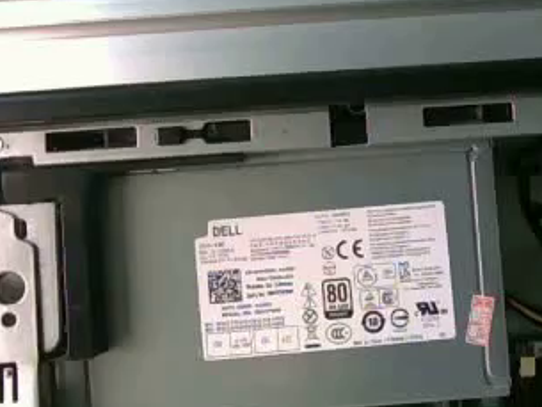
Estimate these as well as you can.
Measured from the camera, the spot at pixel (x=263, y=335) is nine inches away.
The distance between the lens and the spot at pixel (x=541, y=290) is fourteen inches.
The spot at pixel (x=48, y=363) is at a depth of nine inches.
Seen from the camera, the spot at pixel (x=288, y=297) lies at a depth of nine inches.
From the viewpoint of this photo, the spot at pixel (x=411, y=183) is eight inches away.
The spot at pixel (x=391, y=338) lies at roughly eight inches from the camera.
